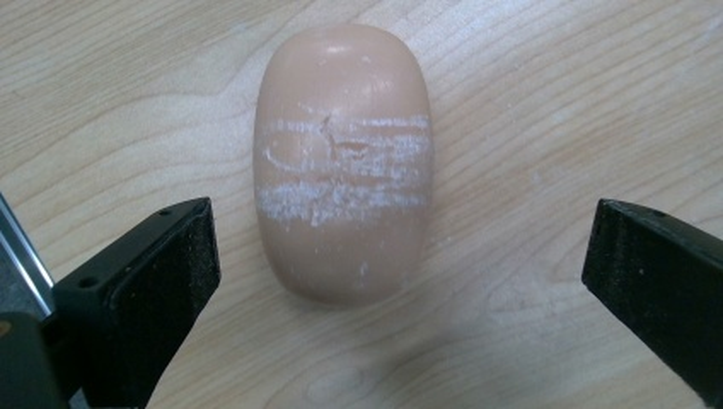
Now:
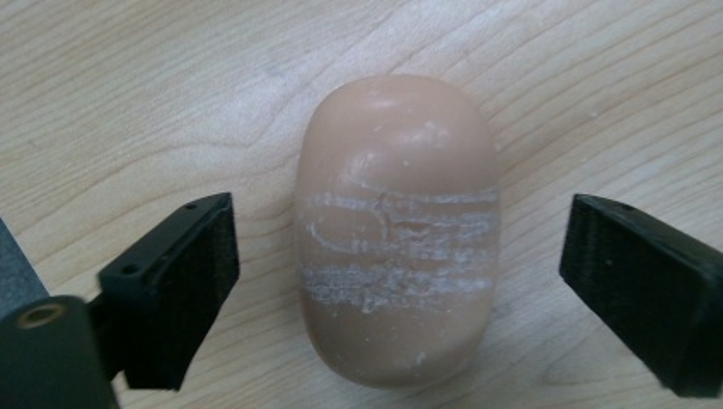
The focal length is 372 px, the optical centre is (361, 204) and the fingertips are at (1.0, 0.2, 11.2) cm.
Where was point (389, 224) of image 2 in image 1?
[333, 144]
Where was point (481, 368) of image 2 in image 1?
[428, 299]
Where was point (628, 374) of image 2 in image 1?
[559, 299]
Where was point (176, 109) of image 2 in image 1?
[150, 62]
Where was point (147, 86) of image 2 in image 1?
[124, 41]
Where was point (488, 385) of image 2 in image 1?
[434, 315]
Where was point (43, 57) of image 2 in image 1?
[29, 14]
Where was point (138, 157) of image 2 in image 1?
[115, 105]
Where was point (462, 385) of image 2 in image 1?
[412, 315]
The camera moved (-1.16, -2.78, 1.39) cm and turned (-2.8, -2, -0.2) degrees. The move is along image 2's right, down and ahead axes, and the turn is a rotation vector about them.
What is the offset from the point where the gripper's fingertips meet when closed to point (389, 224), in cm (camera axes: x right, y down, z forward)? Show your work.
Same point in image 1: (333, 144)
Lens distortion: small
Corrected for the turn = (333, 144) rotated by (2.8, 2, 0.2) degrees = (346, 125)
Disparity in y = 125 - 224 = -99 px
Pixels from centre = 125 - 204 = -79 px
Depth = (focal length * move down - pixels from centre * move ahead) / disparity = (372 * (-2.78) - (-79) * 1.39) / (-99) = (-1034.16 - (-109.81)) / (-99) = -924.35 / (-99) = 9.3 cm
Right of the camera = (x - centre x) * depth / focal length = (389 - 361) * 9.3 / 372 = 0.7 cm
Down from the camera = (y - centre y) * depth / focal length = (224 - 204) * 9.3 / 372 = 0.5 cm
From the fingertips = (right, down, depth) - fingertips = (0.7, 0.5, 9.3) - (1.0, 0.2, 11.2) = (-0.3, 0.3, -1.9) cm
If I closed now, would that point be between the fingertips? yes
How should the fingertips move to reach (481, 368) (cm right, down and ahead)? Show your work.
Same point in image 1: (428, 299)
Lens distortion: small
Corrected for the turn = (428, 299) rotated by (2.8, 2, 0.2) degrees = (440, 281)
Disparity in y = 281 - 368 = -87 px
Pixels from centre = 281 - 204 = 77 px
Depth = (focal length * move down - pixels from centre * move ahead) / disparity = (372 * (-2.78) - 77 * 1.39) / (-87) = (-1034.16 - 107.03) / (-87) = -1141.19 / (-87) = 13.1 cm
Right of the camera = (x - centre x) * depth / focal length = (481 - 361) * 13.1 / 372 = 4.2 cm
Down from the camera = (y - centre y) * depth / focal length = (368 - 204) * 13.1 / 372 = 5.8 cm
From the fingertips = (right, down, depth) - fingertips = (4.2, 5.8, 13.1) - (1.0, 0.2, 11.2) = (3.2, 5.6, 1.9) cm
If I closed now, would that point be between the fingertips? no
